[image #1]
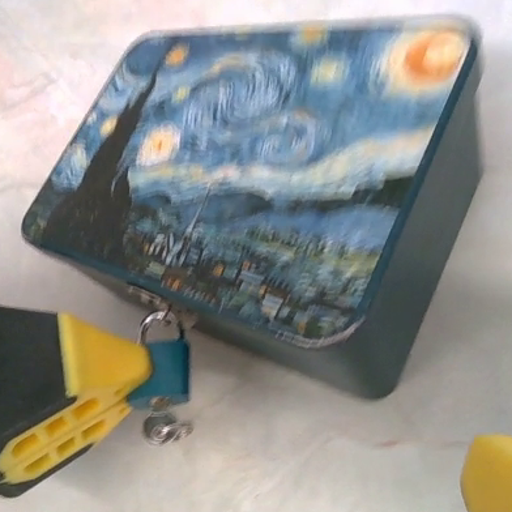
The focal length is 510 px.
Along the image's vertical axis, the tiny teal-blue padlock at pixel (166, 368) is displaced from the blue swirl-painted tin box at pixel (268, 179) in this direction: down.
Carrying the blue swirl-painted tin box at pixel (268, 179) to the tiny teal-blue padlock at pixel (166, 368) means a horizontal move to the left in the frame.
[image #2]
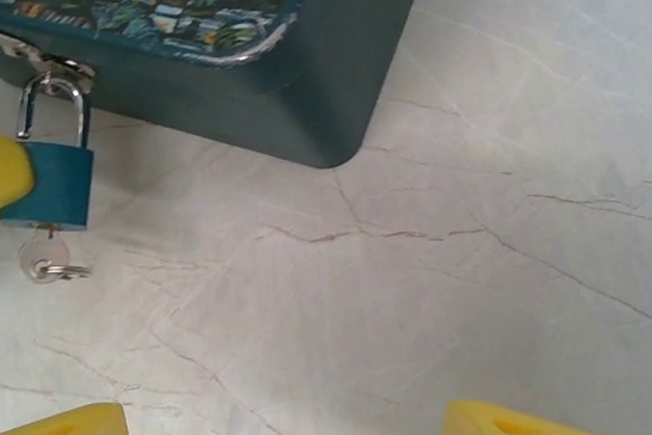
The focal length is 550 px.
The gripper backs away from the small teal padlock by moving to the right.
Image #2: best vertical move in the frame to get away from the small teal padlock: down
